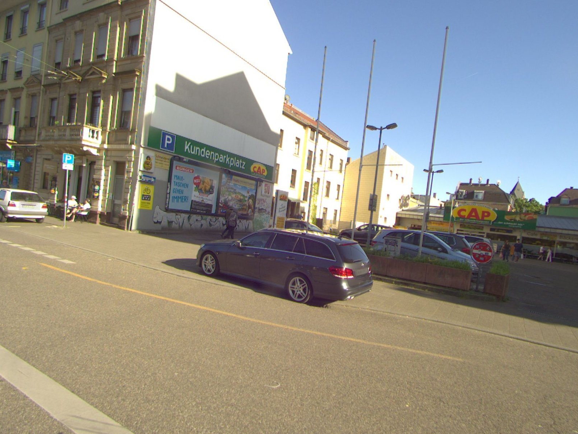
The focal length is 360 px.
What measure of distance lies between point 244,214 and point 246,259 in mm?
16456

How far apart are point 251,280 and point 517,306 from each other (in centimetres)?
722

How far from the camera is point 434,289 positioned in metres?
10.3

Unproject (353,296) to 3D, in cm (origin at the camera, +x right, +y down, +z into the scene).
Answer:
(141, 165, 762)

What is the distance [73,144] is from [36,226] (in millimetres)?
4810

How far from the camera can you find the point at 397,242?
1292 cm

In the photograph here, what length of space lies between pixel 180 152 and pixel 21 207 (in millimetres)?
7604

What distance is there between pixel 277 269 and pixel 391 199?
1785 inches

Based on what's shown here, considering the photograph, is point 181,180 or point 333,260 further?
point 181,180

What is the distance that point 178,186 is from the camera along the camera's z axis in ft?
65.9

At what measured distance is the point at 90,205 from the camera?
20.0 m

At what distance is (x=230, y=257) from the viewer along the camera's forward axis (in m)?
9.02

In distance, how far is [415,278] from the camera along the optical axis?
10.8m

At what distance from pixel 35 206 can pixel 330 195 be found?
1397 inches

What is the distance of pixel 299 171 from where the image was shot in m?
40.7

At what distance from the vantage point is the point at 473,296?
32.0 feet

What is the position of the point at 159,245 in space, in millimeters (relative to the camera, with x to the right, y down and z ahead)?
(-5168, 1093, 14474)

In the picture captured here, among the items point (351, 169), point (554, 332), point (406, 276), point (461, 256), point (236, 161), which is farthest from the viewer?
point (351, 169)

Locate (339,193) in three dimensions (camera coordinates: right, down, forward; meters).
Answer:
(7.14, -3.16, 50.00)

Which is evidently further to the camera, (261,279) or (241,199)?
(241,199)

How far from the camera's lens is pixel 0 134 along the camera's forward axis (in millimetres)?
24881

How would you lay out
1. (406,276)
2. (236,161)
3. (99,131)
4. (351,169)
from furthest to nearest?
(351,169), (236,161), (99,131), (406,276)
